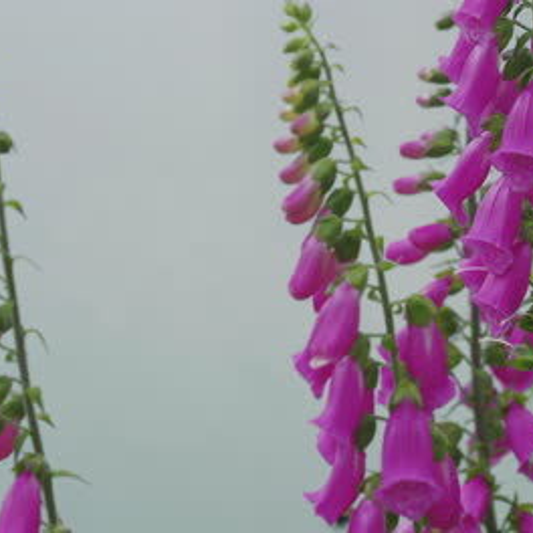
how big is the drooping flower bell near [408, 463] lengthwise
1.9 inches
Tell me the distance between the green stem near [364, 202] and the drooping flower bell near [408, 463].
5.1 inches
